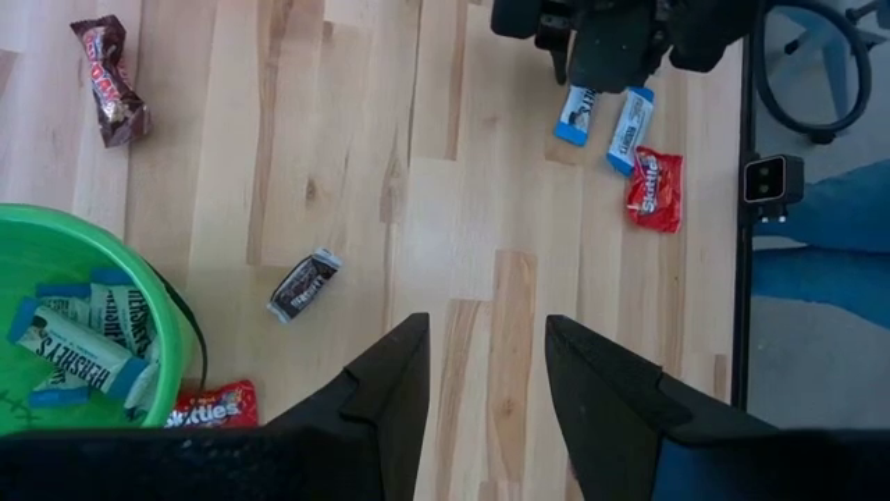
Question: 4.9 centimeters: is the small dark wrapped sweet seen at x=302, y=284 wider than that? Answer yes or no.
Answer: No.

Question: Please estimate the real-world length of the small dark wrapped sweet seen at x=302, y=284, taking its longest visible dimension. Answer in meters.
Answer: ~0.068 meters.

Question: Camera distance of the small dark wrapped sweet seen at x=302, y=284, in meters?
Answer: ~0.372 meters.

